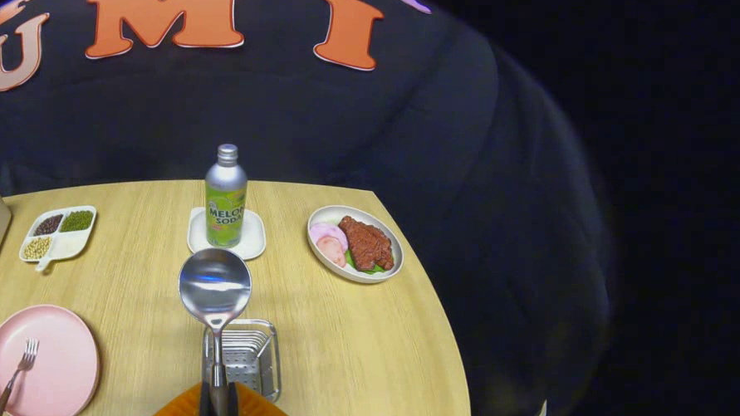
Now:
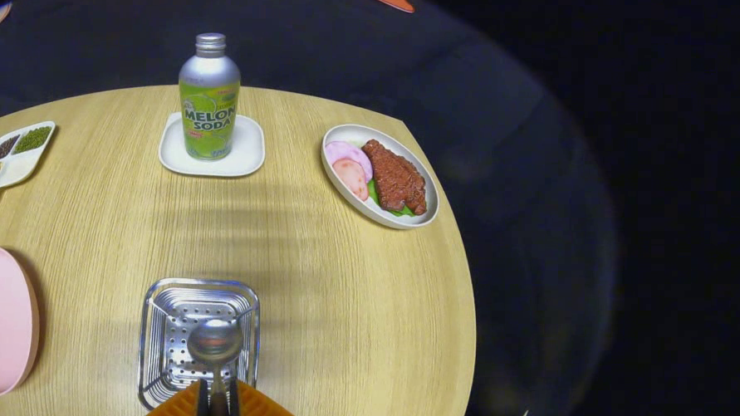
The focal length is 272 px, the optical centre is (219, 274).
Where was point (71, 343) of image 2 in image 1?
[125, 384]
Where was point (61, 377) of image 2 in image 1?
[115, 412]
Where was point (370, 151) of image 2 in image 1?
[344, 226]
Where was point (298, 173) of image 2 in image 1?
[291, 253]
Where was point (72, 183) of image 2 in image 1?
[118, 262]
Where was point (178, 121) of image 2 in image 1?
[200, 215]
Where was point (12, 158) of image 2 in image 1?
[59, 235]
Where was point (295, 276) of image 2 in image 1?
[296, 327]
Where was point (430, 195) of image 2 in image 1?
[396, 252]
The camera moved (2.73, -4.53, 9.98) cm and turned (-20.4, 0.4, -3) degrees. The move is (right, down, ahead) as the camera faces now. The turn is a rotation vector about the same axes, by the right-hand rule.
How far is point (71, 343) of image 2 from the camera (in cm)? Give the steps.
Match in image 1: (125, 384)
Lens distortion: too large to triangulate
Depth: about 25.1 cm
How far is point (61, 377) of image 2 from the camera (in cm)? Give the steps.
Match in image 1: (115, 412)
Lens distortion: too large to triangulate
Depth: about 23.8 cm
